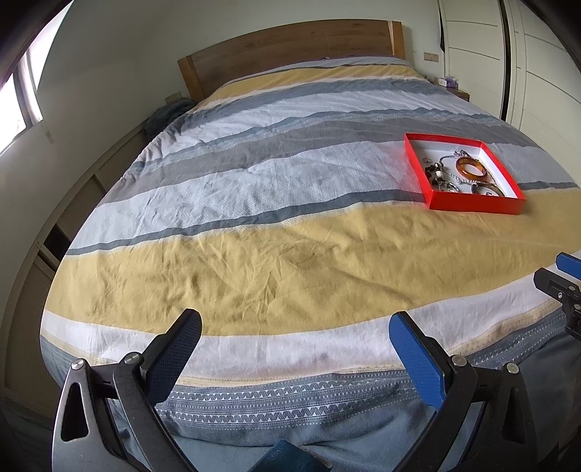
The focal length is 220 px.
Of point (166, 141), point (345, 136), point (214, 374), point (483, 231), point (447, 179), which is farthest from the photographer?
point (166, 141)

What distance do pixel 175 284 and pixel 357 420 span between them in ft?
0.930

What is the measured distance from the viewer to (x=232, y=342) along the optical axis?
222 mm

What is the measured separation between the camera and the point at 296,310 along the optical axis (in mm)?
234

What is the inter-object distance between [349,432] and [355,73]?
5.238 feet

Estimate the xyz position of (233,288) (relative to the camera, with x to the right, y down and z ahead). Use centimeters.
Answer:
(-7.8, 5.2, 27.0)

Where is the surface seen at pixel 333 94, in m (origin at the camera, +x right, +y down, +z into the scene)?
(0.162, -0.652, 0.788)

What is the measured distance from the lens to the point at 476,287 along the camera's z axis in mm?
200

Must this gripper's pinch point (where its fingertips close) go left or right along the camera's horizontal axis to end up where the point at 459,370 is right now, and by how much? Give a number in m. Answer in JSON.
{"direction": "right", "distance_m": 0.059}

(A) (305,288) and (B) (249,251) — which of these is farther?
(B) (249,251)

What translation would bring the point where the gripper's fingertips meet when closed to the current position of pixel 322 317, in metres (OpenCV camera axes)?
(0.028, 0.038, 0.092)

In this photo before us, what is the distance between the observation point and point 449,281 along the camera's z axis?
0.703ft

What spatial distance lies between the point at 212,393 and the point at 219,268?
6.59 inches

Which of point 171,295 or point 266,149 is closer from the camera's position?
point 171,295

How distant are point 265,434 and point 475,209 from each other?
15.89 inches

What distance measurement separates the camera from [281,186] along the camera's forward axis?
0.386 meters

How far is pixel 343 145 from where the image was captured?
0.444 m

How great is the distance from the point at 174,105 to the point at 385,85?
1.603m

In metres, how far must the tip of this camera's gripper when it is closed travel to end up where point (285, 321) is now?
0.108

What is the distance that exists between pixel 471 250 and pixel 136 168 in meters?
0.996

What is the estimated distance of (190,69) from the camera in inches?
49.31

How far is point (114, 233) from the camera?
1.327 ft

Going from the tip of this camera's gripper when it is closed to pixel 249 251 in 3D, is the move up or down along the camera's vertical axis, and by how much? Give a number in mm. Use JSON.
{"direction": "up", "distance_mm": 29}

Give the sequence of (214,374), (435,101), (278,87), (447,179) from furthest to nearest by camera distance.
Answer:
(278,87) → (435,101) → (447,179) → (214,374)

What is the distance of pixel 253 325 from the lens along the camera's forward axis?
0.233 meters

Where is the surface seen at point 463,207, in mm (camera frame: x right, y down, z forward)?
(261, -62, 272)

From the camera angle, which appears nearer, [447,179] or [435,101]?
[447,179]
